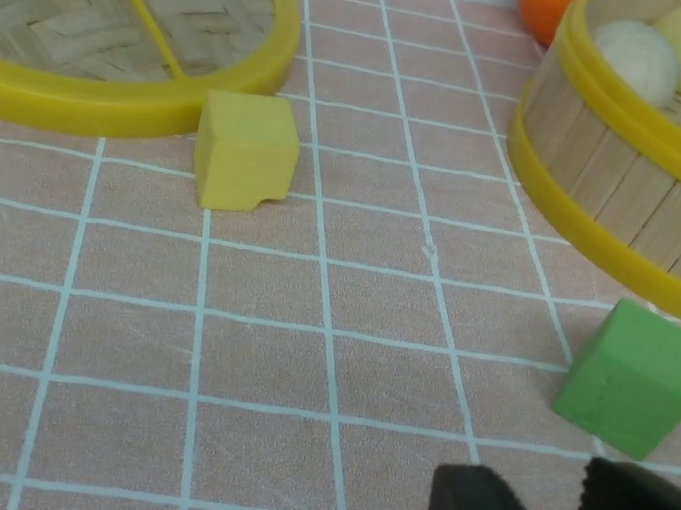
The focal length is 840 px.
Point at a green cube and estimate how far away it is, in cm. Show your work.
Position in the image: (633, 380)
Edge pixels: (601, 440), (670, 320)
Size in pixels = sqrt((670 - 601)**2 + (440 - 320)**2) = 138 px
Actual size ~ 5.0 cm
Depth = focal length * actual size / size in pixels = 840 * 5.0 / 138 = 30.4 cm
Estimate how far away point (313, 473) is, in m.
0.279
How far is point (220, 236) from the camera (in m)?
0.352
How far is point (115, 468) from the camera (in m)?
0.265
